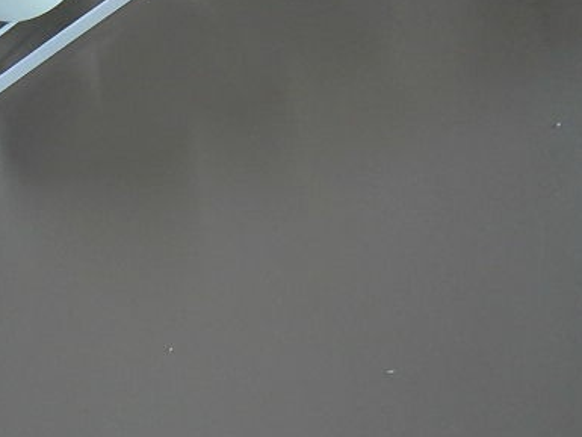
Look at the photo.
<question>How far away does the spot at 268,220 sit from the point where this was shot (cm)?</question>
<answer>40.3 cm</answer>
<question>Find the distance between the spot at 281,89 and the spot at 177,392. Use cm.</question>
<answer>18.4 cm</answer>
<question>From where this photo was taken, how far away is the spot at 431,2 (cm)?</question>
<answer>41.3 cm</answer>
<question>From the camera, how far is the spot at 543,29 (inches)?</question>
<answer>16.0 in</answer>
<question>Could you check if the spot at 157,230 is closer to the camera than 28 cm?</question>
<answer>No</answer>
